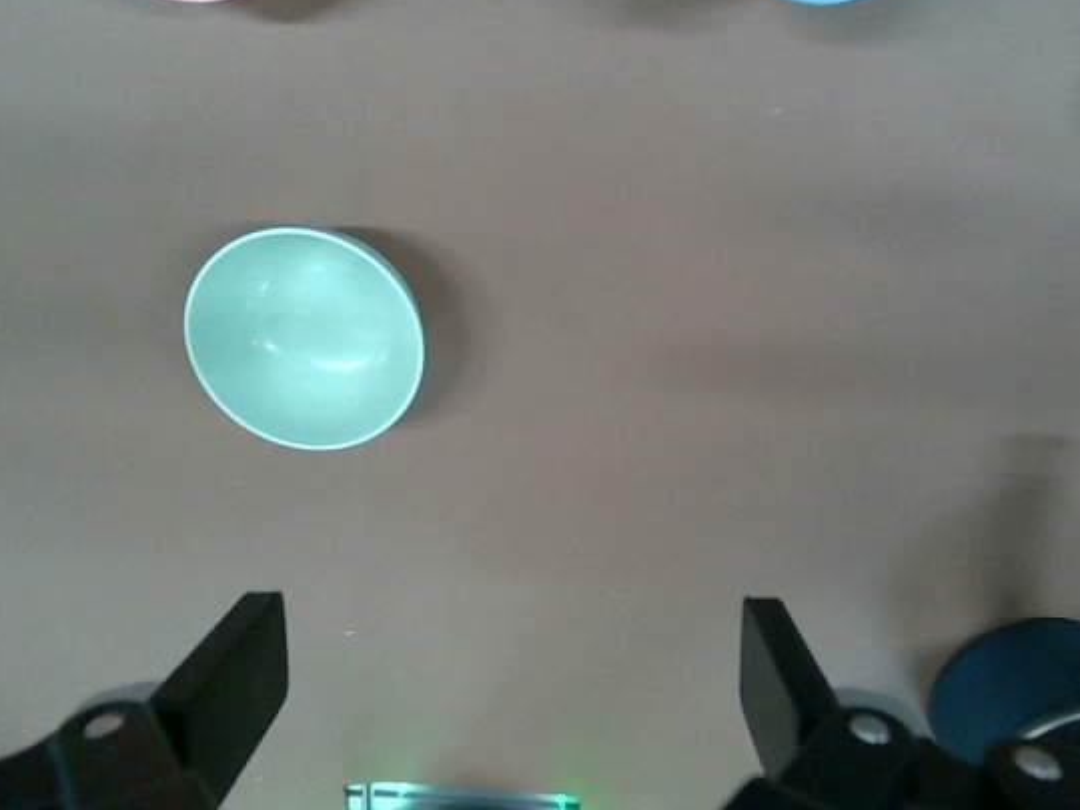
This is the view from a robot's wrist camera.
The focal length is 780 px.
The green bowl width?
A: 13 cm B: 7 cm
A: 13 cm
How far from the camera would you say the green bowl is?
A: 24 cm B: 49 cm
B: 49 cm
